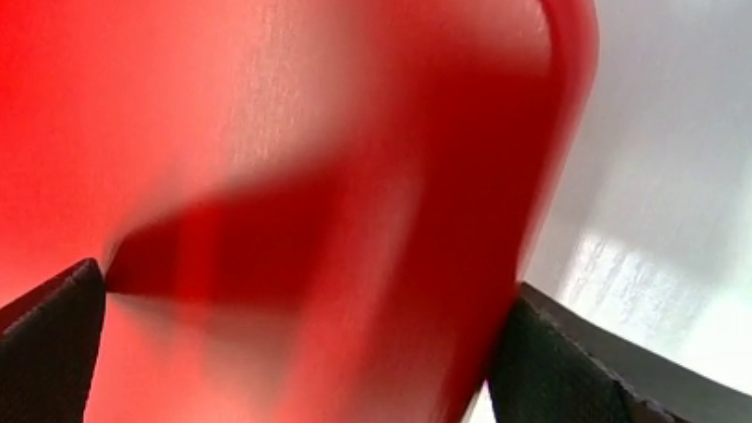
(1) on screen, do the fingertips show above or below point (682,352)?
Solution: above
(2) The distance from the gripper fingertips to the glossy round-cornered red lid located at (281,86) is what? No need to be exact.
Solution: 5 centimetres
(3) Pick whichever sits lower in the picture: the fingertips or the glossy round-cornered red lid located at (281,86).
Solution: the fingertips
